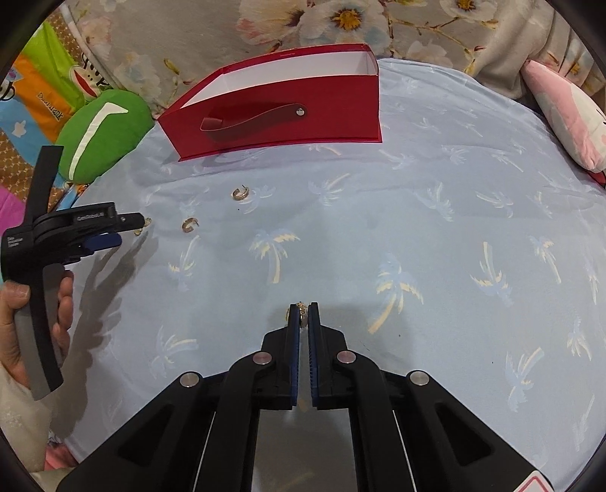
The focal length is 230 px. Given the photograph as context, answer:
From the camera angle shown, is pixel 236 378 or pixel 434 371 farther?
pixel 434 371

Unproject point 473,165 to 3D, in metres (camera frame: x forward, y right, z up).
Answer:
(0.218, 0.207, 0.108)

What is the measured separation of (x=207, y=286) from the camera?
181 mm

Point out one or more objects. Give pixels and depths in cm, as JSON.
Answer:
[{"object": "red box", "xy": [280, 110], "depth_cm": 24.5}]

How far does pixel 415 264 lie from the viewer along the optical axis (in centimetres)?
16.1

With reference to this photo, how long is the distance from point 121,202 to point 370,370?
442 mm

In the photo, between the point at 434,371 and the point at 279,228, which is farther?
the point at 279,228

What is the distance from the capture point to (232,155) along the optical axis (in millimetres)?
305

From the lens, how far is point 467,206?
18.4cm

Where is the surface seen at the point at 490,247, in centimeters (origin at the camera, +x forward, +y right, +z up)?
(15.4, 15.9, 0.6)

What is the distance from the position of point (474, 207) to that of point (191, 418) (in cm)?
25.5

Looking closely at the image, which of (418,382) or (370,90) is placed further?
(370,90)

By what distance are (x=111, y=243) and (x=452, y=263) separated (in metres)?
0.357

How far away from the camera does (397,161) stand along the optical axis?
0.236 metres

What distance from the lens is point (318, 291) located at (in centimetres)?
16.3

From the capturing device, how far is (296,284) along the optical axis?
169 mm

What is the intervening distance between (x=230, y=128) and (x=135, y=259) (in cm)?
19.3

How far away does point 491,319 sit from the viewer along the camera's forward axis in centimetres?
12.3
